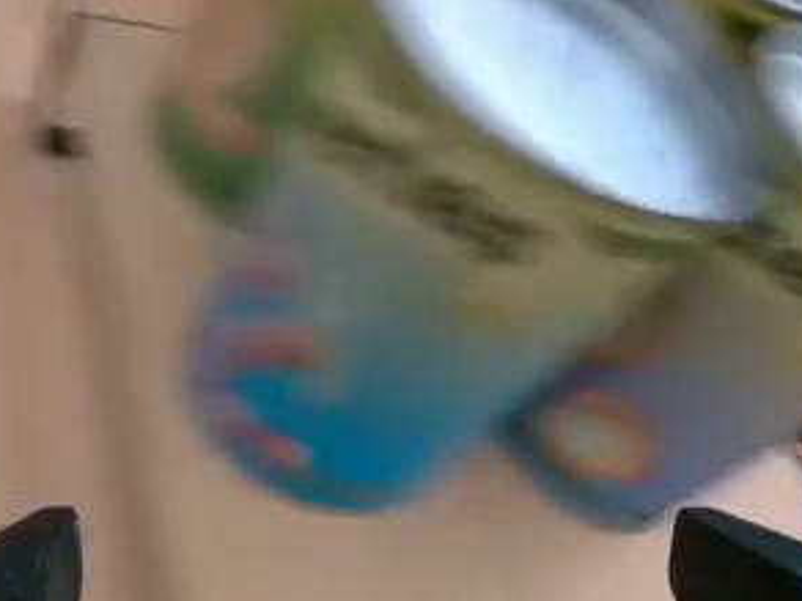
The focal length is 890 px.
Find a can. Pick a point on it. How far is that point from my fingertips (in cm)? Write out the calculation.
Where the fingertips would meet: at (394, 539), depth ≈ 10.9 cm
Can: at (517, 166), depth ≈ 12.4 cm
Ahead = object depth - fingertip depth = 12.4 - 10.9 = 1.5 cm
Right of the fingertips ≈ 1.9 cm
Down from the fingertips ≈ -4.9 cm
Straight-line distance = √(ahead² + right² + down²) = √(1.5² + 1.9² + (-4.9)²) = 5.5 cm
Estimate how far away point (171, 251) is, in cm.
21.5
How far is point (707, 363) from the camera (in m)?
0.171
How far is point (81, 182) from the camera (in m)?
0.274
